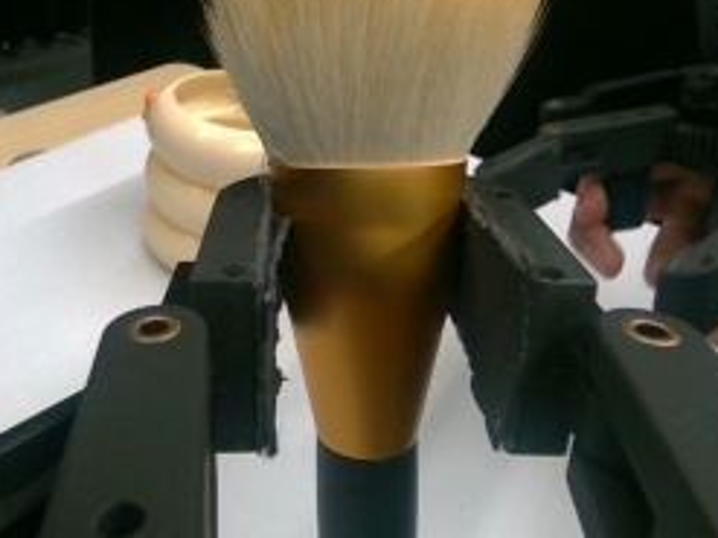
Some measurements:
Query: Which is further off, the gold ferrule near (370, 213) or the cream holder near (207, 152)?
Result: cream holder
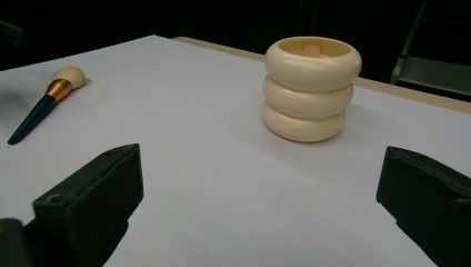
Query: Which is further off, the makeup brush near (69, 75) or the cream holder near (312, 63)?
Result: makeup brush
